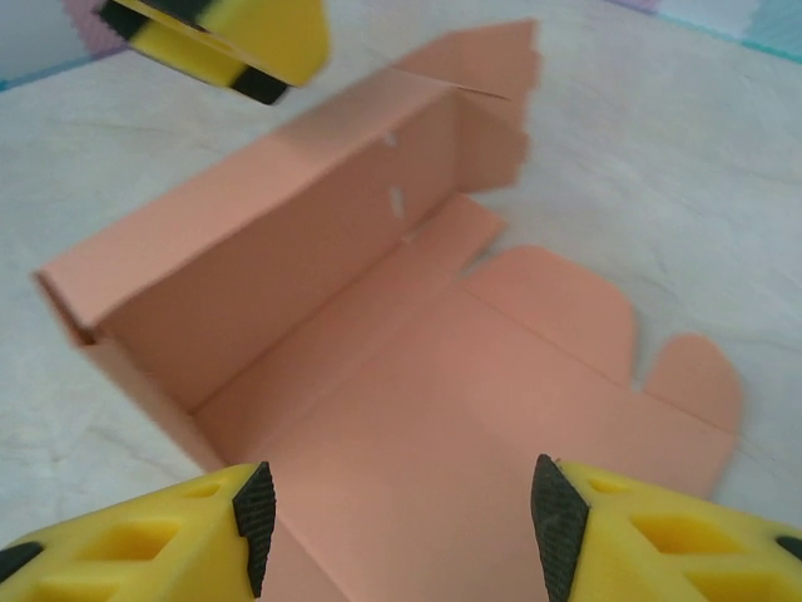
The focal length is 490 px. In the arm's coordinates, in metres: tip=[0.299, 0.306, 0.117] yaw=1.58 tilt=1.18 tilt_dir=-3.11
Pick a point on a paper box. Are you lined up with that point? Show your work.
Paper box: pixel (376, 364)
Where the gripper would land if it went straight down: (419, 600)
Offset right in the image ≈ -0.016 m
Offset up in the image ≈ 0.099 m
Image right, in the arm's axes = (cos(yaw), sin(yaw)) = (cos(1.58), sin(1.58)) = (-0.009, 1.000)
Image up, in the arm's axes = (-sin(yaw), cos(yaw)) = (-1.000, -0.009)
Move = offset right × image right + offset up × image up = -0.016 × (-0.009, 1.000) + 0.099 × (-1.000, -0.009) = (-0.099, -0.017) m
Target = tip + move = (0.299, 0.306) + (-0.099, -0.017) = (0.200, 0.289) m
Distance to move = √((-0.099)² + (-0.017)²) = 0.100 m
Lined up (within 0.02 m)? 0.100 ≥ 0.02, so no
